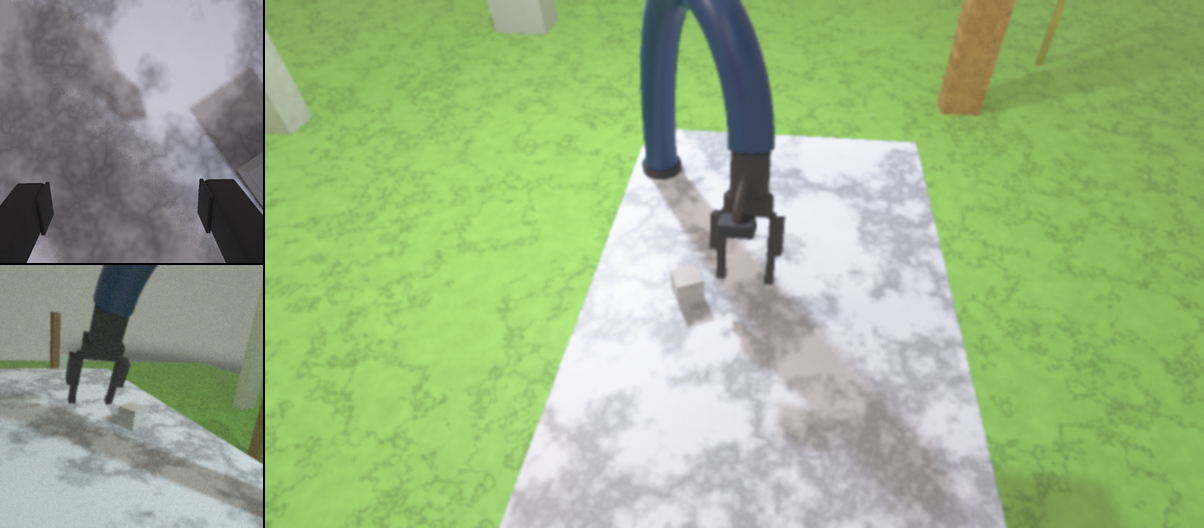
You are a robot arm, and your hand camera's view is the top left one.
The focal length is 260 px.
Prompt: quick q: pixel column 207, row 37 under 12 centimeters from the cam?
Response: no

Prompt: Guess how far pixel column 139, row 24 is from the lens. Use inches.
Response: Around 7.2 inches.

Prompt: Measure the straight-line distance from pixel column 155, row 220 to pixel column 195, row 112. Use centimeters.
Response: Best guess: 7.7 centimeters.

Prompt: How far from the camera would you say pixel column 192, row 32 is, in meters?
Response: Roughly 0.181 meters from the viewpoint.

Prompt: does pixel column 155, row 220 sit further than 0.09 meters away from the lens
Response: yes

